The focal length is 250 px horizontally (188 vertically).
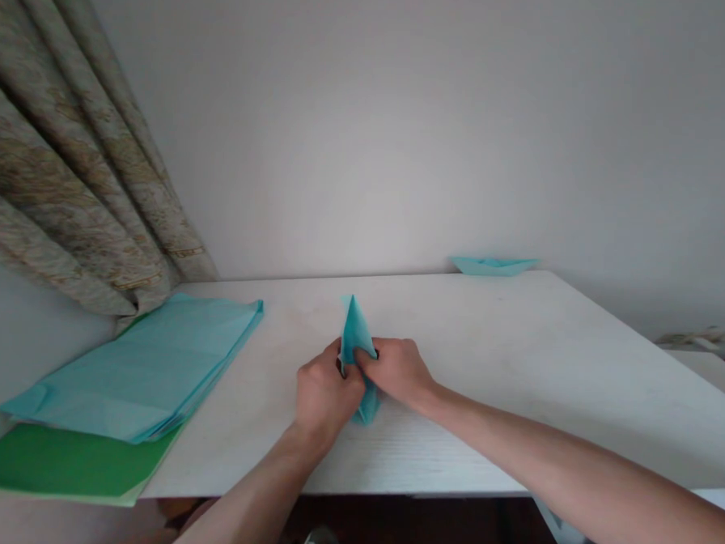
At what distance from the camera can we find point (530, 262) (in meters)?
0.612

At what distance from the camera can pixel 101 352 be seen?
392 millimetres

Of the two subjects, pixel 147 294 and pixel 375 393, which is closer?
pixel 375 393

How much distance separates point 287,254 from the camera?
2.002 ft

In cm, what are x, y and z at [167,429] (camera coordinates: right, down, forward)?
(-23.2, 24.9, 29.5)

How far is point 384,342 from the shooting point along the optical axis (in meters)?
0.324

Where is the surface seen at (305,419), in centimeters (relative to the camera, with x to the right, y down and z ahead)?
(-5.9, 20.1, 26.2)

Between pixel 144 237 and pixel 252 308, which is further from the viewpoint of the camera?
pixel 252 308

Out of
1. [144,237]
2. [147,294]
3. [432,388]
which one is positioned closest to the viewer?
[432,388]

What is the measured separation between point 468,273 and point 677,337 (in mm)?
1079

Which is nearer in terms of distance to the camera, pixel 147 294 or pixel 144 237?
pixel 144 237

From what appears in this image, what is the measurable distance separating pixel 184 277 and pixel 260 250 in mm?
203

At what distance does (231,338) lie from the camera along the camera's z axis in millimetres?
424

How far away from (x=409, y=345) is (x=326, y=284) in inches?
12.23

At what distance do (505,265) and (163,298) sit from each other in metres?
0.738

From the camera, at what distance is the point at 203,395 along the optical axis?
1.118 ft

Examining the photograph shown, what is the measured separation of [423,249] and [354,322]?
350 mm

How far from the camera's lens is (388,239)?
59.8 centimetres

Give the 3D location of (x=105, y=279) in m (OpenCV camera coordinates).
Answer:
(-0.397, 0.015, 0.370)

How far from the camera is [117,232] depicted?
32.8 centimetres

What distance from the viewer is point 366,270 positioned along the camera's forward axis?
0.603m

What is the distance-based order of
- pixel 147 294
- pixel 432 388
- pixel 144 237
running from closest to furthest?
pixel 432 388, pixel 144 237, pixel 147 294

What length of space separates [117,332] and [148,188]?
0.339 m
